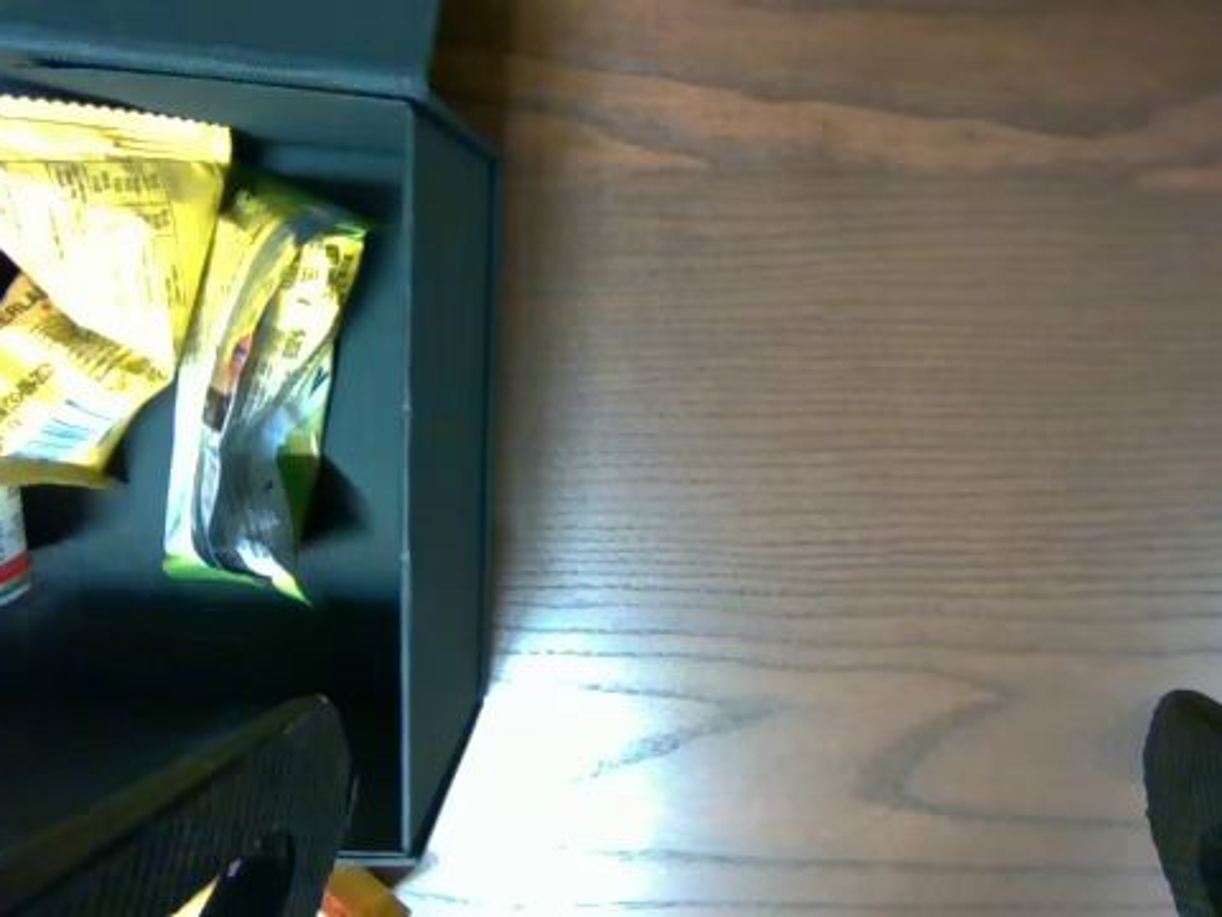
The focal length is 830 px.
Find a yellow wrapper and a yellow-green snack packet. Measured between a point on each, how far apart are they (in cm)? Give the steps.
Yellow wrapper: pixel (98, 177), depth ≈ 19.6 cm
Yellow-green snack packet: pixel (286, 255), depth ≈ 21.6 cm
Difference in the image plane ≈ 3.7 cm
Depth difference = 21.6 - 19.6 = 2.0 cm
Straight-line distance = √(difference in the image plane² + depth difference²) = √(3.7² + 2.0²) = 4.2 cm
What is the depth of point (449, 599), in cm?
22.5
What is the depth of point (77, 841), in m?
0.06
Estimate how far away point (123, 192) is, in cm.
20.0
